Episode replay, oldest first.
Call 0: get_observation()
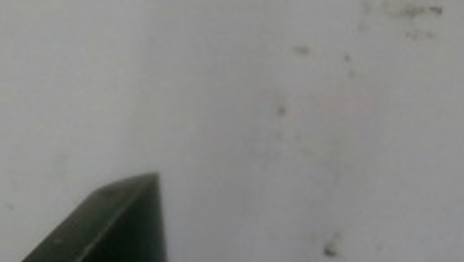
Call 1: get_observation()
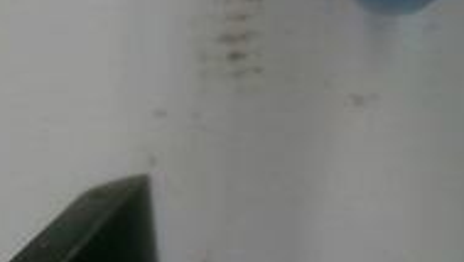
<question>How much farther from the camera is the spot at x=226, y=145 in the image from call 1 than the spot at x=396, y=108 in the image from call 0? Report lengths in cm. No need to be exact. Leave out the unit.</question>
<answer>8</answer>
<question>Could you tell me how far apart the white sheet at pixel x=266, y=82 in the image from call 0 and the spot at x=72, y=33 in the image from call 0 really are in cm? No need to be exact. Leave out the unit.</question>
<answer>11</answer>
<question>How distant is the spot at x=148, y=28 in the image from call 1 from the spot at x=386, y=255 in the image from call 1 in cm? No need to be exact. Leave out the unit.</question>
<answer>21</answer>
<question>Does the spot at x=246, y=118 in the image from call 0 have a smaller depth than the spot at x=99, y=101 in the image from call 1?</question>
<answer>yep</answer>
